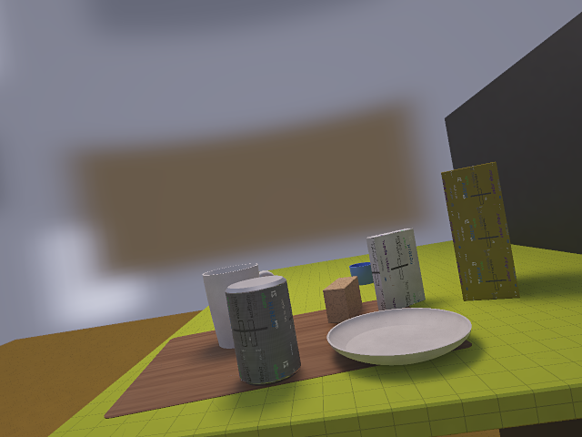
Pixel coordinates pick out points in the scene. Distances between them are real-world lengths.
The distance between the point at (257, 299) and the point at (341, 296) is 221 millimetres.
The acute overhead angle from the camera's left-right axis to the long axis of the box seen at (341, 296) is 67°.
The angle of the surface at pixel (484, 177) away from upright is 0°.
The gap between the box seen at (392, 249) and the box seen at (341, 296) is 39 millimetres.
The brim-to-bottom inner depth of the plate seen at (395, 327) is 18 millimetres.
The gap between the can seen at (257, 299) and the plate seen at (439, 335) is 37 millimetres.
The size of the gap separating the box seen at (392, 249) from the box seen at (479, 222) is 60 millimetres.
